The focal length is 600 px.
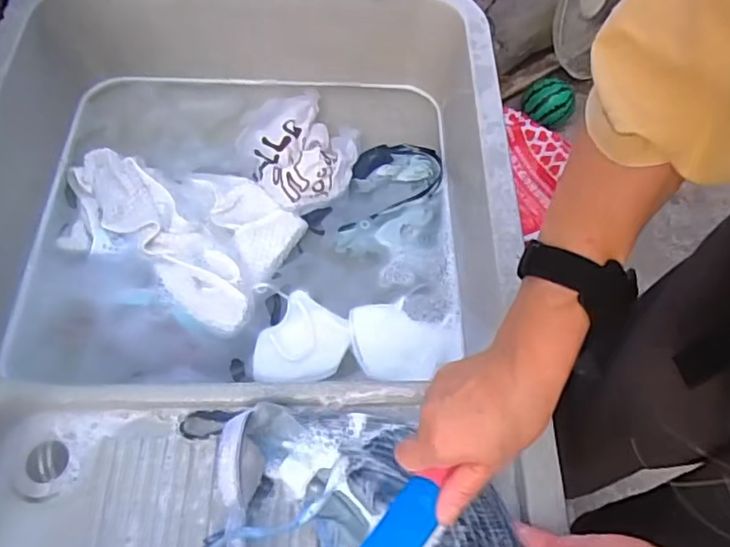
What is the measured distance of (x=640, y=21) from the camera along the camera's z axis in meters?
0.311

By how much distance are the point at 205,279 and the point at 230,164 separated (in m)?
0.180

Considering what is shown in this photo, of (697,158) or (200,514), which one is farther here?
(200,514)

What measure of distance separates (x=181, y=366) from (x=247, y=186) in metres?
0.247

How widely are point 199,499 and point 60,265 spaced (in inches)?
13.91

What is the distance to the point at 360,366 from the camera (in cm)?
64.7

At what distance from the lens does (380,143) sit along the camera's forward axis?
82.7cm

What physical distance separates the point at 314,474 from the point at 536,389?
20.2 centimetres

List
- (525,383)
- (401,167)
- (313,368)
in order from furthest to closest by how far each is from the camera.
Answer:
(401,167) → (313,368) → (525,383)

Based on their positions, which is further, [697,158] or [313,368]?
[313,368]

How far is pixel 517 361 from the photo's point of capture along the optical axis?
37.7cm

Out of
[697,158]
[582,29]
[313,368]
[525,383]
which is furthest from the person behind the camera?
[582,29]

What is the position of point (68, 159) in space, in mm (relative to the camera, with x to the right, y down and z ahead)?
(-384, -148, 775)

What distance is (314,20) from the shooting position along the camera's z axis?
0.765 m

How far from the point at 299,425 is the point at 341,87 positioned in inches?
21.41

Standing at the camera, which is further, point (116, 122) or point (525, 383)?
point (116, 122)

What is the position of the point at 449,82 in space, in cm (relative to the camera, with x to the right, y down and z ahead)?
(11.8, -26.8, 84.0)

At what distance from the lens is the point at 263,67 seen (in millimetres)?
829

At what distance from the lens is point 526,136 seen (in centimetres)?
165.7

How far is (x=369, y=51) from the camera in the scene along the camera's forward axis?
0.795 m

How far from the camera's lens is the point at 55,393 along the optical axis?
0.519m

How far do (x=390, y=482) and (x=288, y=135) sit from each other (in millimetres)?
482

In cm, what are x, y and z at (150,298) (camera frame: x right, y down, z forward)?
(-24.2, 2.8, 67.7)
